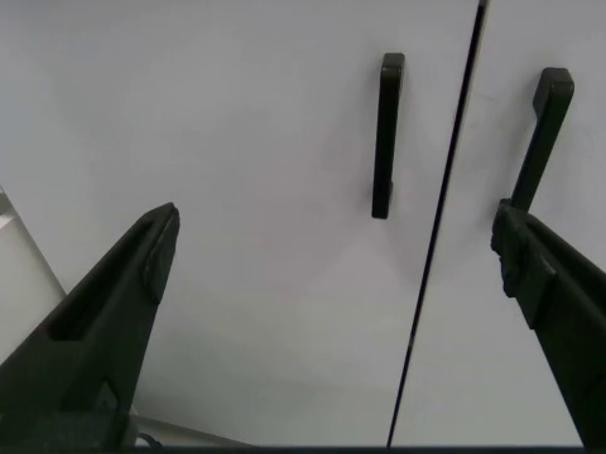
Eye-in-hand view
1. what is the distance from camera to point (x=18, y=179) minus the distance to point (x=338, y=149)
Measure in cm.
11cm
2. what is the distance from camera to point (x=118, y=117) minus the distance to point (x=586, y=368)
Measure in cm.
22cm
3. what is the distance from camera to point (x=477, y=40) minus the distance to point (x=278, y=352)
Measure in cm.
-21cm
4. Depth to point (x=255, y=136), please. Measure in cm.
28cm
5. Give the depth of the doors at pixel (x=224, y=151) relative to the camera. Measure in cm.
30cm
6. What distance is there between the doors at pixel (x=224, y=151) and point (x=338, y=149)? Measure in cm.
8cm
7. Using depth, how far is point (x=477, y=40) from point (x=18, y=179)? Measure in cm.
39cm
